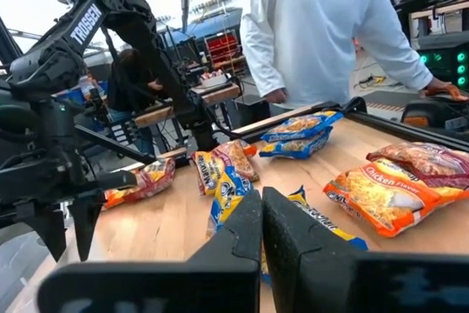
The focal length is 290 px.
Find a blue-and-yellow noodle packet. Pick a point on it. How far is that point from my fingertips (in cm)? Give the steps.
Where the fingertips would meet: at (258, 206), depth ≈ 10.9 cm
Blue-and-yellow noodle packet: at (297, 149), depth ≈ 55.9 cm
Forward = object depth - fingertip depth = 55.9 - 10.9 = 45.0 cm
Right of the fingertips ≈ 12.0 cm
Down from the fingertips ≈ -3.6 cm
Straight-line distance = sqrt(forward^2 + right^2 + down^2) = sqrt(45.0^2 + 12.0^2 + (-3.6)^2) = 46.7 cm
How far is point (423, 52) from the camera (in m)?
2.949
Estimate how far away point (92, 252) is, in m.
0.490
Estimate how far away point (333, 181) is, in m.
0.403
